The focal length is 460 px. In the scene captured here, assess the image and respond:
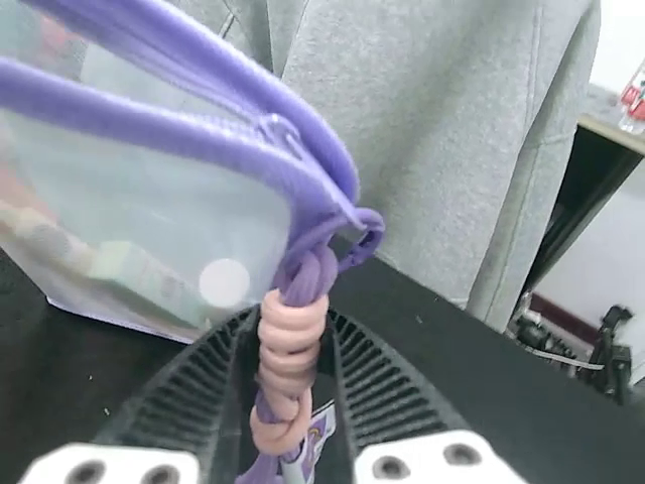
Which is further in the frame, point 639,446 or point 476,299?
point 476,299

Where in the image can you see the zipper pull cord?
(289, 334)

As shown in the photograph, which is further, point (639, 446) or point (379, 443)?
point (639, 446)

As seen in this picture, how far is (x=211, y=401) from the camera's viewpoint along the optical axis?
9.4cm

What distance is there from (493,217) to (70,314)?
0.504 m

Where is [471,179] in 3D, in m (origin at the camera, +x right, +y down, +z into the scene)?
(0.195, -0.072, 0.576)

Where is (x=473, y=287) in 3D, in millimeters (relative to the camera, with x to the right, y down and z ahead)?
(237, 76, 692)

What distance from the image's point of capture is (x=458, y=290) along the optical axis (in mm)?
659

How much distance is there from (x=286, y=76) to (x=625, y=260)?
1.726 metres

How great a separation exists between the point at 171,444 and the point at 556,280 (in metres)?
2.089

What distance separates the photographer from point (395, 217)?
0.670 metres

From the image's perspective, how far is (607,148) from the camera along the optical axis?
1415mm

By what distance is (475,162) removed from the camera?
0.565 m

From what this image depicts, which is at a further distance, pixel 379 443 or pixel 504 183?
pixel 504 183

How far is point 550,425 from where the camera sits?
29.4 cm

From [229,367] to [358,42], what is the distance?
19.43 inches

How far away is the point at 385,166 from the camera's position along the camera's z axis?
62.5 cm

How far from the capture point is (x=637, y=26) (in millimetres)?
1542
